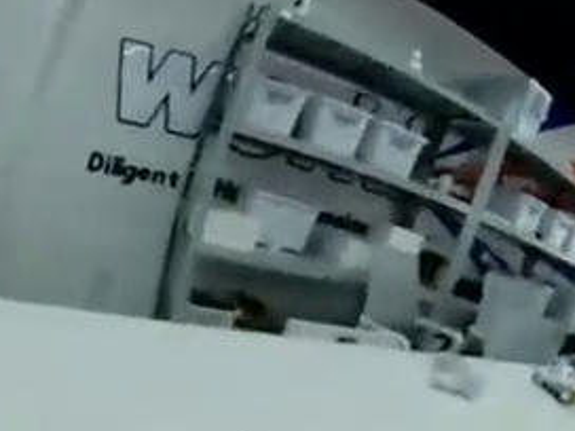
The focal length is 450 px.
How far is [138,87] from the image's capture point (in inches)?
90.66

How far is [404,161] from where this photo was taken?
227.7 centimetres

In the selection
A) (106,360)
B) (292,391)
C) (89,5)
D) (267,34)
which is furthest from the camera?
(89,5)

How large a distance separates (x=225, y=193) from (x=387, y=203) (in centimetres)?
111.3

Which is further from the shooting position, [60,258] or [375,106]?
[375,106]

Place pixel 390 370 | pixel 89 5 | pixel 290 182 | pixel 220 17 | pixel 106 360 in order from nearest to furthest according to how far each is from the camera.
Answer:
pixel 106 360 → pixel 390 370 → pixel 89 5 → pixel 220 17 → pixel 290 182

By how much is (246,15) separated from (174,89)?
58.2 cm

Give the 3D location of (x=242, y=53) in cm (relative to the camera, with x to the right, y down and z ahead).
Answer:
(-27.3, -90.6, 238.8)

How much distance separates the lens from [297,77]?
2579mm

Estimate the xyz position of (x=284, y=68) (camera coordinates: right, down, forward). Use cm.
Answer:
(-4.3, -86.2, 253.6)

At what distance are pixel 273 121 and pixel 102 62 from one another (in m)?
1.035

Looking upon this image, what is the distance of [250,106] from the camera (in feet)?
6.542

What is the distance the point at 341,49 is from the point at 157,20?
1014 mm

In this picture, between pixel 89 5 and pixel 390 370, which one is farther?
pixel 89 5

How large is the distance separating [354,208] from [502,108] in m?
1.154

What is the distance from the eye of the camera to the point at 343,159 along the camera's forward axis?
2.099m

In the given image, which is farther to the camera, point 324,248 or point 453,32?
point 453,32

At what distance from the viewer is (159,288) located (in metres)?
2.520

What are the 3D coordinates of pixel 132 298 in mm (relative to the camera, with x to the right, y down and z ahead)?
(-903, 434, 2455)

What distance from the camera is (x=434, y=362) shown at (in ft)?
3.408

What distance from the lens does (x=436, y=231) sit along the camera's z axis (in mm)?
3091

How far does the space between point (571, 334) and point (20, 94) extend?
15.172 feet

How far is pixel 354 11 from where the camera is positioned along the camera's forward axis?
2664 millimetres
